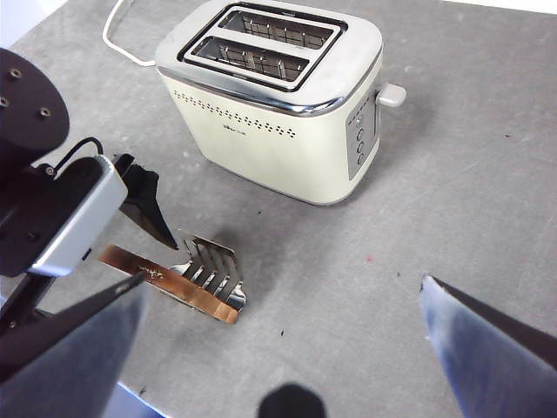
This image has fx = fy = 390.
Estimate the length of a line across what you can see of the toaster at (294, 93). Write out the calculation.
Physical span ≈ 27.2 cm
Edges: (167, 36), (379, 132)
Apparent span = sqrt((379 - 167)^2 + (132 - 36)^2) = 233 px
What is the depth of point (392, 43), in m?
0.659
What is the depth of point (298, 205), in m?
0.519
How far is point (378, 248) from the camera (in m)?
0.467
